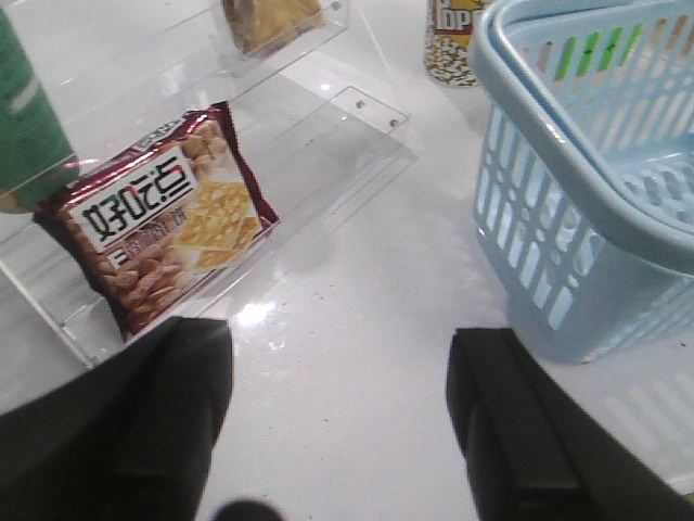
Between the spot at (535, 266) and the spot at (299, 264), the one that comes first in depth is the spot at (535, 266).
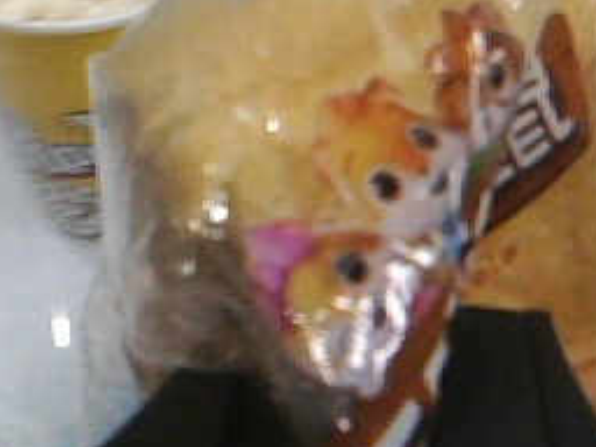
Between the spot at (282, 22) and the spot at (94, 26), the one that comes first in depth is the spot at (282, 22).
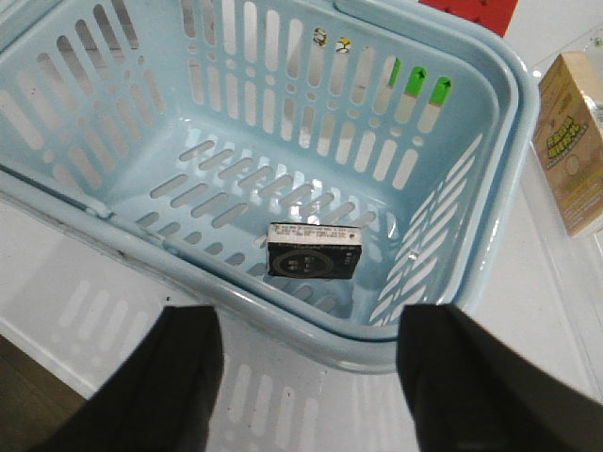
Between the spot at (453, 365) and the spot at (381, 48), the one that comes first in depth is the spot at (453, 365).
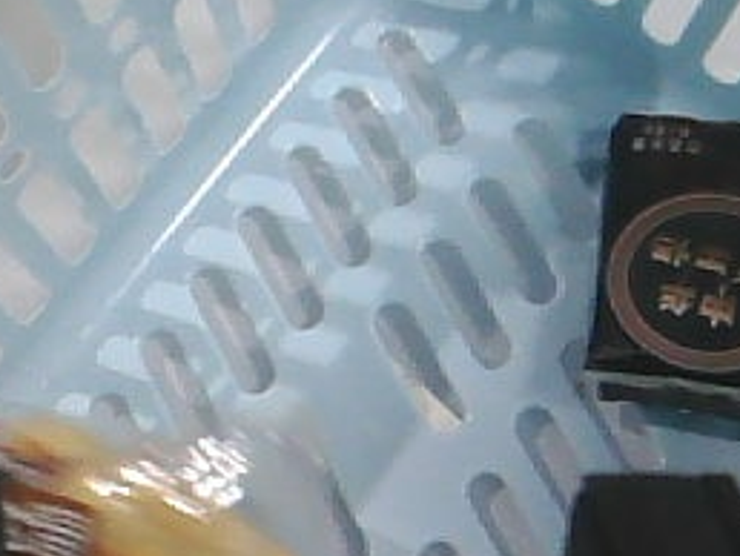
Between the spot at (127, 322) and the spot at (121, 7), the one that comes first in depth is the spot at (121, 7).
